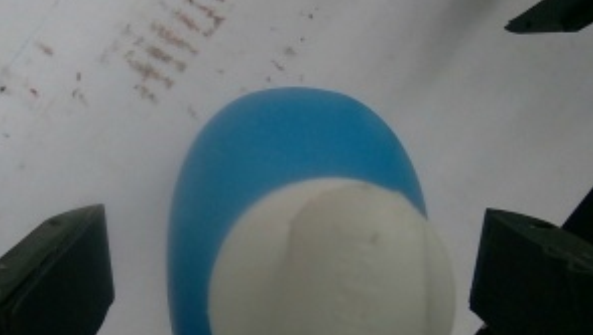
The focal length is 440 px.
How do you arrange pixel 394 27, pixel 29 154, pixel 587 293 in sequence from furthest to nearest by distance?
pixel 394 27
pixel 29 154
pixel 587 293

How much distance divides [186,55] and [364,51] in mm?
98

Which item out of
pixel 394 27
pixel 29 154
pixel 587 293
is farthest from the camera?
pixel 394 27

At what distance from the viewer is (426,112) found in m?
0.26

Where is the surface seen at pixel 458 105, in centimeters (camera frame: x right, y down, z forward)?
(9.0, -3.4, 26.0)

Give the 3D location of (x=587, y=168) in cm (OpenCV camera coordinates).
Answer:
(16.6, 0.1, 27.1)

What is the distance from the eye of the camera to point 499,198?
0.26m

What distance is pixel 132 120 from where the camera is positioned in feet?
0.76

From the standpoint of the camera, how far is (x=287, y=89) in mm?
245

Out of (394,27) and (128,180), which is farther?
(394,27)

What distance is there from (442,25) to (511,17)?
40mm

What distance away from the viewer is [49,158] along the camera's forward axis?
0.740ft

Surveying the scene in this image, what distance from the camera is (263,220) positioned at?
55 millimetres

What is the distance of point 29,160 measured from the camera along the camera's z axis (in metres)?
0.22

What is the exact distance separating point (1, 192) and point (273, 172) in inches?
8.68

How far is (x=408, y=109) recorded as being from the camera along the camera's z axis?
0.26 m

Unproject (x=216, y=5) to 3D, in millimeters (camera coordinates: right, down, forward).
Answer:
(-44, -88, 241)

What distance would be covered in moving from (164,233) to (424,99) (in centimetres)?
16.3

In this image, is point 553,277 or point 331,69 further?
point 331,69

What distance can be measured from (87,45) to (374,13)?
15.8 cm

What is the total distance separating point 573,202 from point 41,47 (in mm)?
311

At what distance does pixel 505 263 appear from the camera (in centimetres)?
8.8

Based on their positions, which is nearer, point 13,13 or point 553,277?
point 553,277
